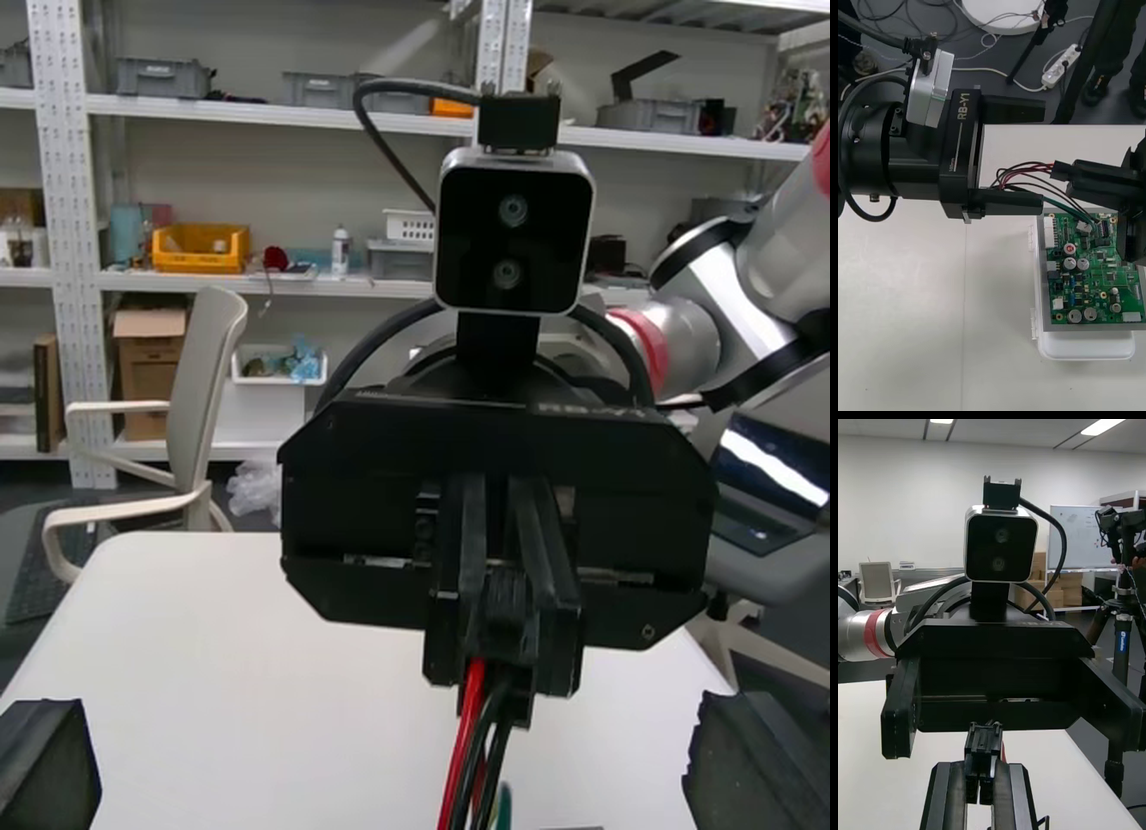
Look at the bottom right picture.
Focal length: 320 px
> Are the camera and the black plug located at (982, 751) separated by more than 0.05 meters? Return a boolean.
true
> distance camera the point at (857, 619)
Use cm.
Its depth is about 37.7 centimeters.
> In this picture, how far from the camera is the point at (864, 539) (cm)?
Around 494.0 centimeters.
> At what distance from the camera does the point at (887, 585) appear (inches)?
Maybe 176.8 inches.
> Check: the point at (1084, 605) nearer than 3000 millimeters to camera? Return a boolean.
false
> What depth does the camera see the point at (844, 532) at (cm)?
Roughly 485.0 centimeters.
